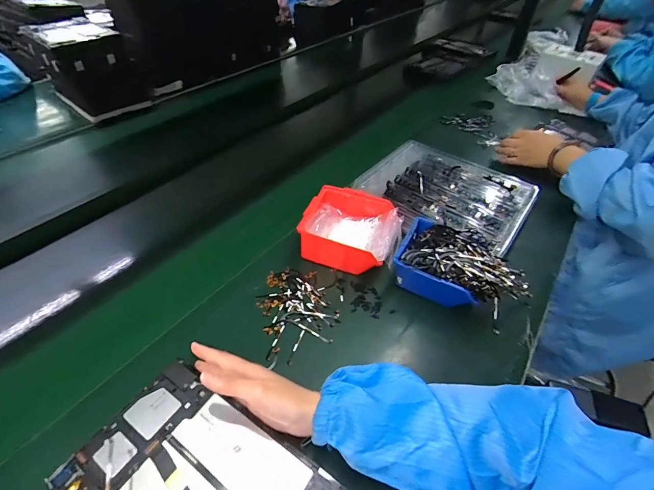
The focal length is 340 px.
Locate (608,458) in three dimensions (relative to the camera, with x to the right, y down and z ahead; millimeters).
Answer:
(211, 160, 256)

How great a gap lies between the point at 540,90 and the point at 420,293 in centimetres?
73.0

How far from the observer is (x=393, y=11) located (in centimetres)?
172.4

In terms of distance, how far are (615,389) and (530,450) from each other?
1.00 metres

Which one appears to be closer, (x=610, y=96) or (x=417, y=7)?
(x=610, y=96)

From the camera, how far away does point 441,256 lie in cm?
48.3

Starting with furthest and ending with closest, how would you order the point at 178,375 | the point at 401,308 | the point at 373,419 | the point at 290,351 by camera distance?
the point at 401,308 → the point at 290,351 → the point at 178,375 → the point at 373,419

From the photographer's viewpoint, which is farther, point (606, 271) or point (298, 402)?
point (606, 271)

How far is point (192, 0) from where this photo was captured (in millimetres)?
933

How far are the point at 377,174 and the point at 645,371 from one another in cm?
98.1

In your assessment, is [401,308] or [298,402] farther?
[401,308]

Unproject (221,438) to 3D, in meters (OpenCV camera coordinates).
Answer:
(-0.106, 0.194, 0.341)

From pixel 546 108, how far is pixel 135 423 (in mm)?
1079

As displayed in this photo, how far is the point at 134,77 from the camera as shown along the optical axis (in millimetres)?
862

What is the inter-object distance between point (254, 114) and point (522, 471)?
1266mm

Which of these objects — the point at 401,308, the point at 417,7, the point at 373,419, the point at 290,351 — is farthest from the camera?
the point at 417,7

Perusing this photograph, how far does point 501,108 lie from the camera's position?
0.97 meters

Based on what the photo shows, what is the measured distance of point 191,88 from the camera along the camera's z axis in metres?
1.04

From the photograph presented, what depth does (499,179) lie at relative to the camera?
627 millimetres

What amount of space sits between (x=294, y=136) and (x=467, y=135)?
28.95 inches

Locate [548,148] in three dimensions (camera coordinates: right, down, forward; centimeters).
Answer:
(42.1, -18.3, 64.9)

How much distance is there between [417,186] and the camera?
614 mm

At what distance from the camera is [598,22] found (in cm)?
119.9
